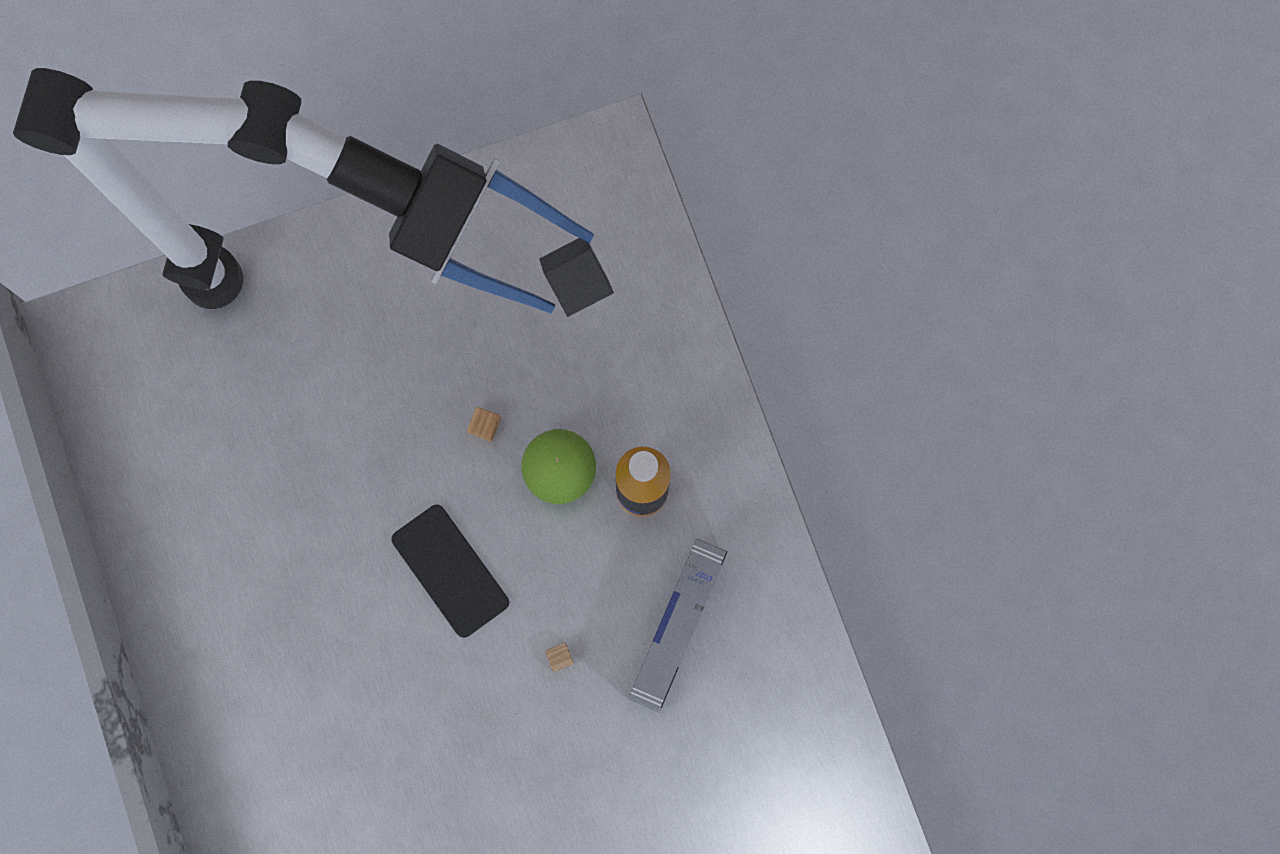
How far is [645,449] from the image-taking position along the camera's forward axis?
6.055 feet

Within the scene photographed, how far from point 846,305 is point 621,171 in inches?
35.08

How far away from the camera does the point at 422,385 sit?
6.531 ft

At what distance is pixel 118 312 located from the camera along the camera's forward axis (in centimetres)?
200.5

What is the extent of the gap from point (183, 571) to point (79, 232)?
1.115 metres

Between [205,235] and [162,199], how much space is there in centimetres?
15.6

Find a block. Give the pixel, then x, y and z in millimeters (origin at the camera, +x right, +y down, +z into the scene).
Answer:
(559, 657), at (-89, 254, 1908)

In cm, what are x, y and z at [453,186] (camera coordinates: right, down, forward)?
(-16.9, -21.9, 157.4)

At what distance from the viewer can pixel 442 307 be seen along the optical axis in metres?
2.009

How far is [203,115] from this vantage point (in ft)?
4.983

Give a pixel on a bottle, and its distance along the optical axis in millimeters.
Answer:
[642,481], 1817 millimeters

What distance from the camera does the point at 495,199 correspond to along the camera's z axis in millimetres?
2034

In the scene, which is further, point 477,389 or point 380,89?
point 380,89

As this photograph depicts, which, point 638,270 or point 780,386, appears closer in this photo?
point 638,270

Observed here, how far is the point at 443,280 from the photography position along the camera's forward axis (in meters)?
2.015

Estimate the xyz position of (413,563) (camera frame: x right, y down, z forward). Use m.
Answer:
(-0.254, 0.153, 1.943)

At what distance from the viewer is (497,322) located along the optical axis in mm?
2006

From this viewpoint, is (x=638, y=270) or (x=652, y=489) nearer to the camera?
(x=652, y=489)

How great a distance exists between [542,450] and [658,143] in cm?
41.0
